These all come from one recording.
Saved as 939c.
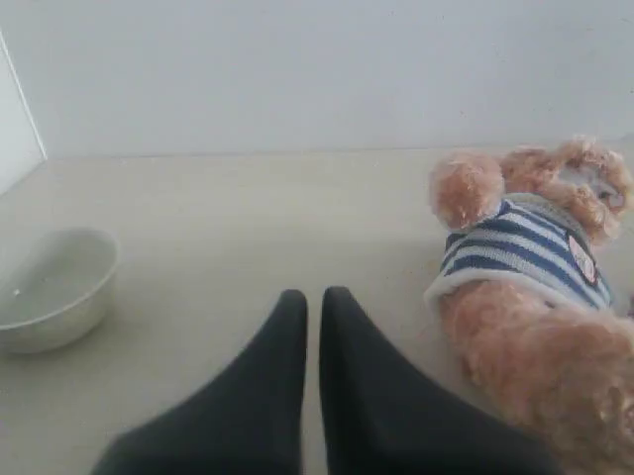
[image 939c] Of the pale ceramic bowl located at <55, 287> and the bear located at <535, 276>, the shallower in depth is the bear.
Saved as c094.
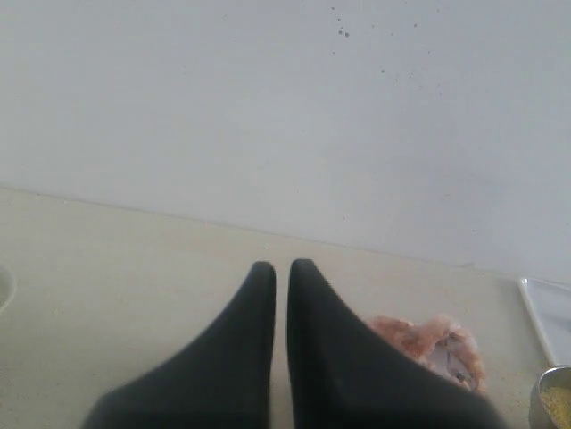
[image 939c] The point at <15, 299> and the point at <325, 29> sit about 43.5 centimeters from each other.
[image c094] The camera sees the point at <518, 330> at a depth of 58.6 centimeters.
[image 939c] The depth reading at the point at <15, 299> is 41.2 centimeters.
